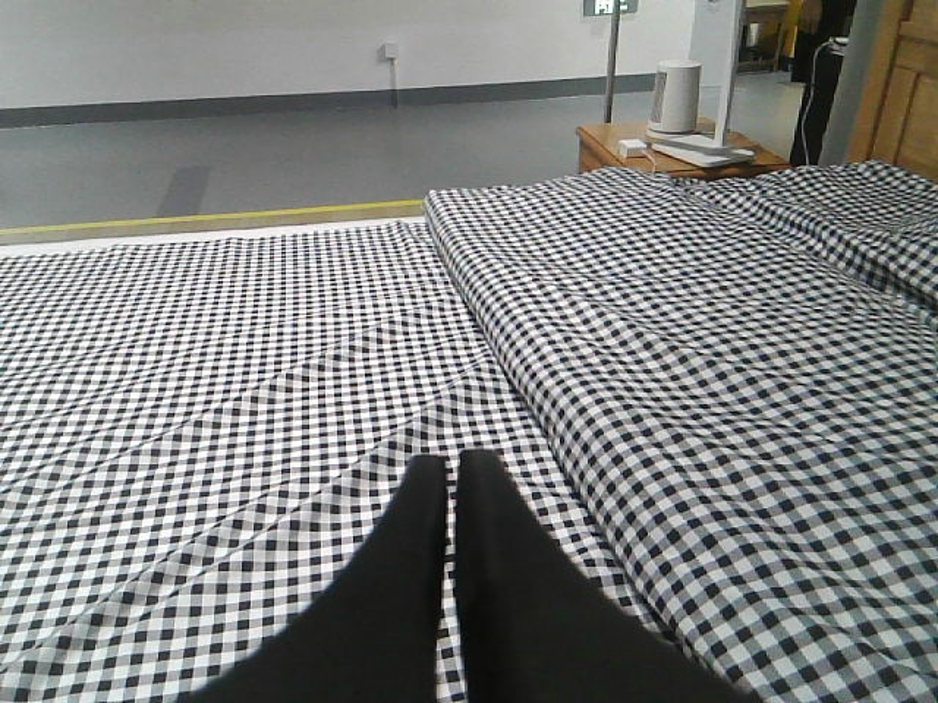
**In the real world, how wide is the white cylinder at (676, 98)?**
~0.11 m

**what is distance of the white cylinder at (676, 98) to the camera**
~1.94 m

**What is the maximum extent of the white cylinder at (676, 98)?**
~0.18 m

